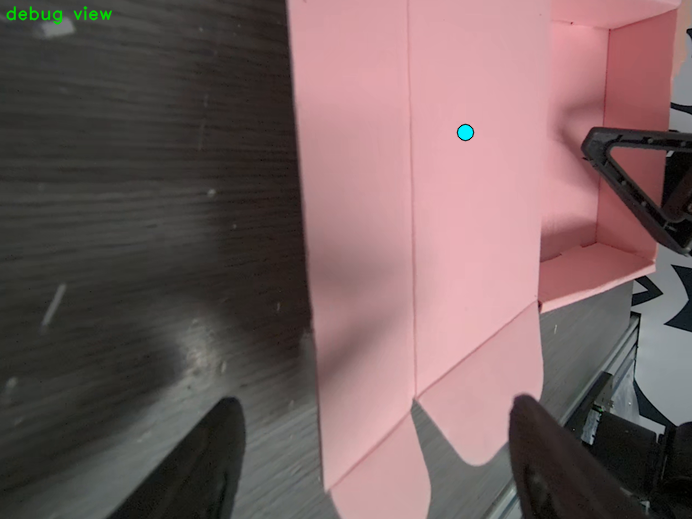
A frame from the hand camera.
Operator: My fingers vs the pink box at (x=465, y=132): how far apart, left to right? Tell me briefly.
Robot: Roughly 0.036m to the right.
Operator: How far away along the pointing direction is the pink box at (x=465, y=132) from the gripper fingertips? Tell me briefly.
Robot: It's 0.072m.
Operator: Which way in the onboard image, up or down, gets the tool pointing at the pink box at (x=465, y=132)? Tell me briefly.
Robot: Up, toward the pink box at (x=465, y=132).
